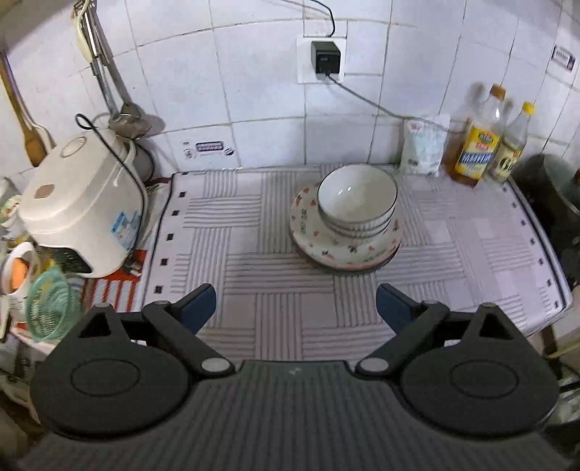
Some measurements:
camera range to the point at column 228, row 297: 0.415 meters
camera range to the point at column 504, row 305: 0.378 meters
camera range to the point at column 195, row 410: 0.044 meters
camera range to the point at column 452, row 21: 0.325 meters
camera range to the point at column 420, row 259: 0.449 meters
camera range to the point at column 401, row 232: 0.431 meters
